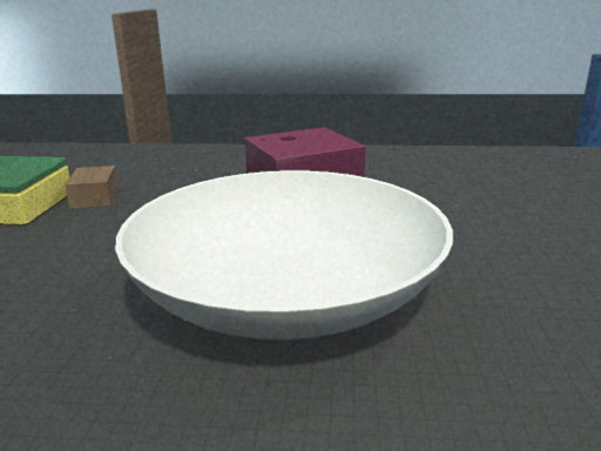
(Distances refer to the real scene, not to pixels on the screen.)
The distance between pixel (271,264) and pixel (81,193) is 192mm.
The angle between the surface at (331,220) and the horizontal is 38 deg.
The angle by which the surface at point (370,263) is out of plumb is 64 deg.
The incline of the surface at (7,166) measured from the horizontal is 0 deg.
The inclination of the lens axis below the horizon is 24 deg.
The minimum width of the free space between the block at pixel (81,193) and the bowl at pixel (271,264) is 113mm.
